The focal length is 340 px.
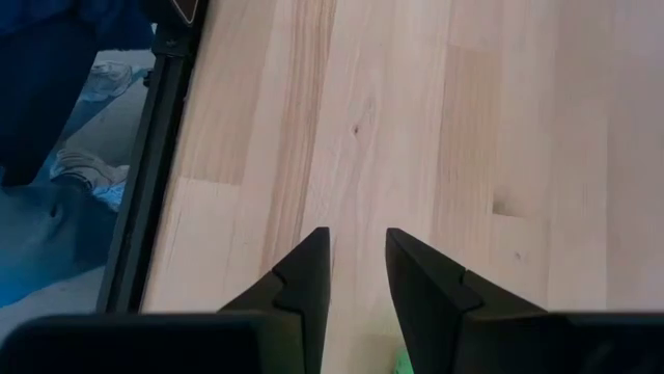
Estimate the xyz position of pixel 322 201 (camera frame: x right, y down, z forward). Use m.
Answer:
(-0.006, 0.011, 0.244)

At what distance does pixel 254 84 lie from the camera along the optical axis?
252 millimetres

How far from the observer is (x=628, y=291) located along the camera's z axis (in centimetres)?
25.4

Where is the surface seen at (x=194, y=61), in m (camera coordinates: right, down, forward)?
(-0.102, -0.093, 0.252)

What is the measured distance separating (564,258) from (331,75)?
0.226m

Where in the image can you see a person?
(62,156)

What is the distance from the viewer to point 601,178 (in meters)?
0.266

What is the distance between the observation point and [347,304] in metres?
0.235

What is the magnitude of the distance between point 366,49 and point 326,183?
111 millimetres

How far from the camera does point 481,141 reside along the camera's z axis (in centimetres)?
26.1

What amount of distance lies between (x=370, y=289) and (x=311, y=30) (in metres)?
0.200

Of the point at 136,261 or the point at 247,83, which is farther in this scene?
the point at 247,83

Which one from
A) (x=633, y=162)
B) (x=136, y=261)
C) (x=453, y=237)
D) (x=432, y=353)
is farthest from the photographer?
(x=633, y=162)

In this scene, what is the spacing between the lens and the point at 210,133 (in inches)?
9.61

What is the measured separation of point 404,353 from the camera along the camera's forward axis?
23.3cm

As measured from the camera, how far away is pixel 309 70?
0.257 m

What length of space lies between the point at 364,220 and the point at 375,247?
0.021m

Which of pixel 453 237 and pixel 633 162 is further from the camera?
pixel 633 162
